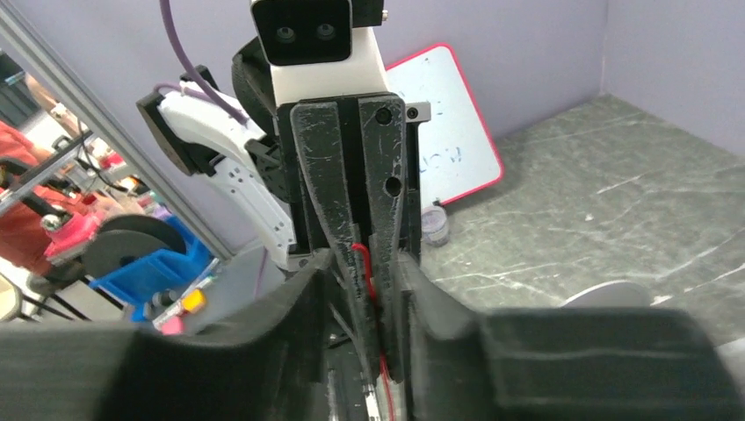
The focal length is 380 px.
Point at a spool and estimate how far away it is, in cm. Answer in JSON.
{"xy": [436, 230], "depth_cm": 70.9}
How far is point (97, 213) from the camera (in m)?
0.96
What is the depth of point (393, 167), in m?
0.18
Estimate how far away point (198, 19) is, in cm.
66.6
